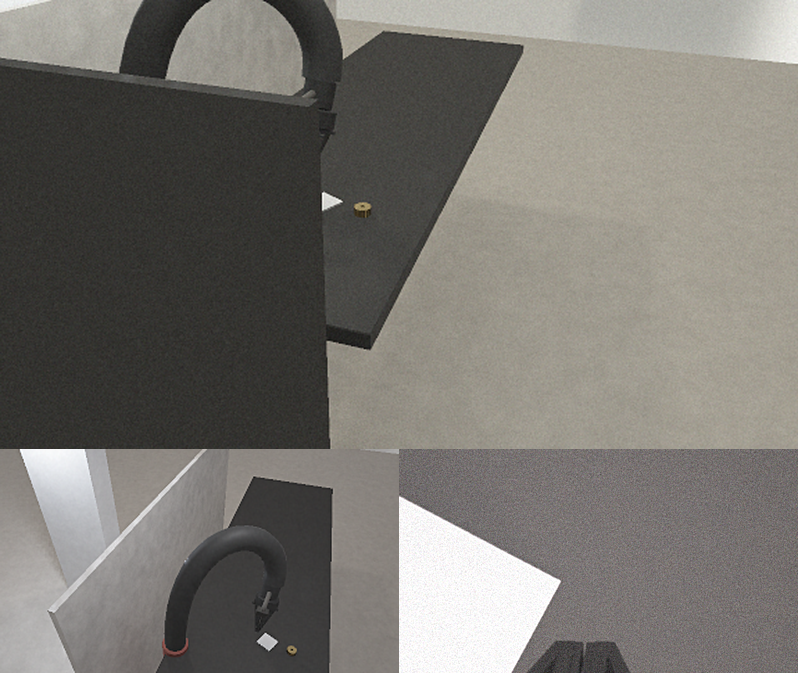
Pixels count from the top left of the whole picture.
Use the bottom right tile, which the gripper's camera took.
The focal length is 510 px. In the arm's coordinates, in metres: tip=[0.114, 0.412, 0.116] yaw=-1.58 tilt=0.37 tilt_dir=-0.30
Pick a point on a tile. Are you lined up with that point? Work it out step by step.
Tile: at (438, 616)
Spot straight below the gripper: (583, 640)
Error right in the picture ~ -0.041 m
Error up in the picture ~ 0.008 m
Picture right, in the arm's axes = (cos(yaw), sin(yaw)) = (cos(-1.58), sin(-1.58)) = (-0.009, -1.000)
Picture up, in the arm's axes = (-sin(yaw), cos(yaw)) = (1.000, -0.009)
Move = error right * picture right + error up * picture up = -0.041 * (-0.009, -1.000) + 0.008 * (1.000, -0.009) = (0.008, 0.041) m
Target = tip + move = (0.114, 0.412) + (0.008, 0.041) = (0.122, 0.453) m
Length of the move = sqrt(0.008**2 + 0.041**2) = 0.042 m
Lined up (within 0.02 m)? 0.042 >= 0.02, so no
